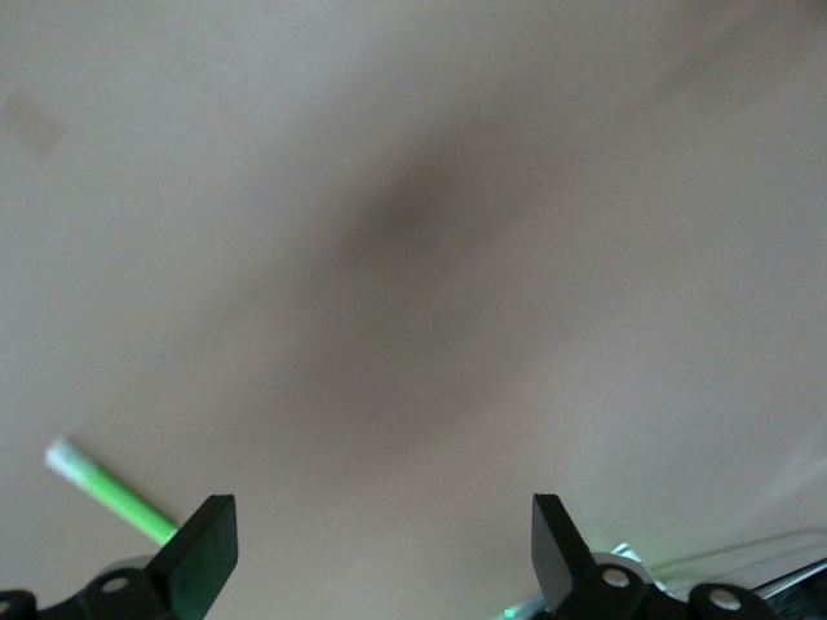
(1) I'm aiming for the green pen at x=110, y=487: left or right from here?
Solution: left
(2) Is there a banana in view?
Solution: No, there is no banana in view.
(3) I need the approach-axis distance from the fingertips to the green pen at x=110, y=487. Report lengths in meters. Roughly is fine.
Solution: 0.24m
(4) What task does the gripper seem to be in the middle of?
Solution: It seems to be moving over a pale surface with nothing held between its jaws, perhaps to pick something up.
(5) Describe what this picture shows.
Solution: Two black gripper jaws reach in from the bottom edge over a plain, pale surface with soft shadows, with a bright green stick-like object by the left jaw and some shiny or clear items near the right one.
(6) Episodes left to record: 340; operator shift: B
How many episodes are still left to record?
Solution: There are 340 episodes left to record.
